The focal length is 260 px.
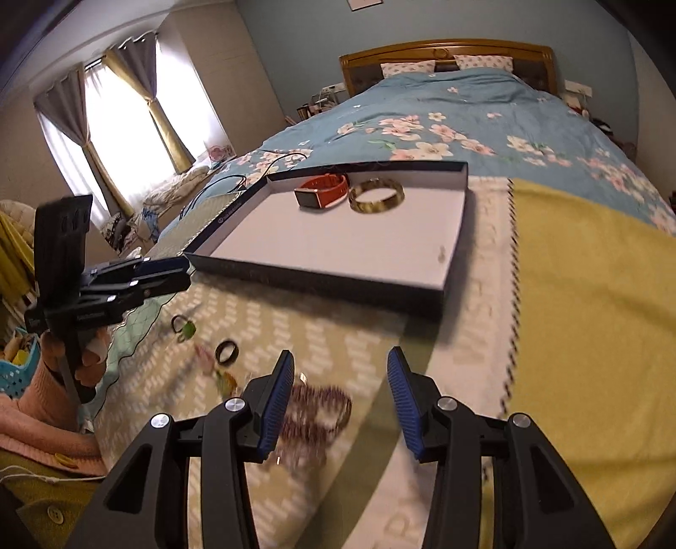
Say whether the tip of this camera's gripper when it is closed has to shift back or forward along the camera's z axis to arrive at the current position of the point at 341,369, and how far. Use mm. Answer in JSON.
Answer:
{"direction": "forward", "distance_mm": 29}

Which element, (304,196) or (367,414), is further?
(304,196)

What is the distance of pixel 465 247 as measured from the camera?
19.3 cm

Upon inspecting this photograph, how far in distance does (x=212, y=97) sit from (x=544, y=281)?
108.19 inches

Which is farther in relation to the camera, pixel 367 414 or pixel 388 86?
pixel 388 86

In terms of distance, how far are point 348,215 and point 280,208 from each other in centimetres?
11.5

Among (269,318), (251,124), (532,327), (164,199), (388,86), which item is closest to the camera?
(532,327)

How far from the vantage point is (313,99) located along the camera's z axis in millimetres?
2130

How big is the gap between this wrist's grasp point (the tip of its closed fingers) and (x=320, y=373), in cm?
3.7

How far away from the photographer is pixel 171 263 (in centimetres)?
22.4

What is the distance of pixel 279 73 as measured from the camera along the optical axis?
6.577 ft

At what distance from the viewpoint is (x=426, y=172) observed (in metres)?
0.260

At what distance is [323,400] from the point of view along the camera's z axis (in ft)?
0.482

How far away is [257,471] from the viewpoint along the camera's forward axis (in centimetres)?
12.4

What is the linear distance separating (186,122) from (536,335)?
9.678 ft

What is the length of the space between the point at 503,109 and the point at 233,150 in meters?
2.321

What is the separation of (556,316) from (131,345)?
0.426 metres

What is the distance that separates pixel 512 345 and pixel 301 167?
1.993 feet

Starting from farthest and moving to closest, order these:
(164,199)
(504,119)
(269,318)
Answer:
(164,199)
(504,119)
(269,318)

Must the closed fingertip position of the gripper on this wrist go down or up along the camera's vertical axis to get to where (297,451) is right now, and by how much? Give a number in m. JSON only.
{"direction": "down", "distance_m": 0.055}

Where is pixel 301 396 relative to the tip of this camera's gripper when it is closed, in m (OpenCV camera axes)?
(-0.025, 0.029, 0.023)

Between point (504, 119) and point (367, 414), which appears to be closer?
point (367, 414)

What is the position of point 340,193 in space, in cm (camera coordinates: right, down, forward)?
(0.1, -11.8, 29.2)

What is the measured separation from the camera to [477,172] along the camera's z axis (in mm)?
395

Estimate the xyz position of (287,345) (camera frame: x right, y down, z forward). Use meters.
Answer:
(-0.038, 0.039, 0.183)

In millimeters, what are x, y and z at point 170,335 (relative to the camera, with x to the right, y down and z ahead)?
(-181, 46, 233)

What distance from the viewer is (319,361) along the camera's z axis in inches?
6.57
